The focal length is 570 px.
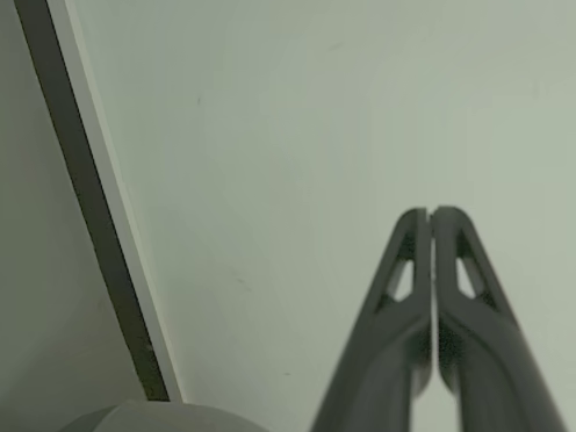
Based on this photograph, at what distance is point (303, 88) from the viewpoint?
2.260ft

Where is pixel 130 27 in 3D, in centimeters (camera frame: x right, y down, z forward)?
(-18.0, -22.1, 70.1)

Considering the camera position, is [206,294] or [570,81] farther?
[206,294]

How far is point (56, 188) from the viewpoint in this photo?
80.7 cm

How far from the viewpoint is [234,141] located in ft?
2.46

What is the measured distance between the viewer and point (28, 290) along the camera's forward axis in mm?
773

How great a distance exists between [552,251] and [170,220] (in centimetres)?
53.1

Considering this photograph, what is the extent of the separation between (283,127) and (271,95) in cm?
4.3

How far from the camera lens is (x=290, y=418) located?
3.316 ft

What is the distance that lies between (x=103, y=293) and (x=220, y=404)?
0.28 metres

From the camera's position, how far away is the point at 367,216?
76.3 cm

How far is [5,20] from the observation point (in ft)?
2.30

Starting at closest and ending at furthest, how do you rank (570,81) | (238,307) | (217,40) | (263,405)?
(570,81), (217,40), (238,307), (263,405)

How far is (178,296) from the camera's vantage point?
3.001 feet

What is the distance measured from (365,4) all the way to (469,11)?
0.12 m

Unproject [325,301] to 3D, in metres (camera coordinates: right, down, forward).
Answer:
(0.058, 0.127, 0.856)

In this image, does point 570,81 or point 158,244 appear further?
point 158,244

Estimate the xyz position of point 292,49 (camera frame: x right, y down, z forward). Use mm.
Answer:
(5, -195, 666)

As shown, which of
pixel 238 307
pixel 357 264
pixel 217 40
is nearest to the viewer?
pixel 217 40

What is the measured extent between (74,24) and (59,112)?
0.394 ft

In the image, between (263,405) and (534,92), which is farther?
(263,405)

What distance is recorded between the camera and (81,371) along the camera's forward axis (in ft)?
2.90

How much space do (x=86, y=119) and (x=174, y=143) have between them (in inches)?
4.24
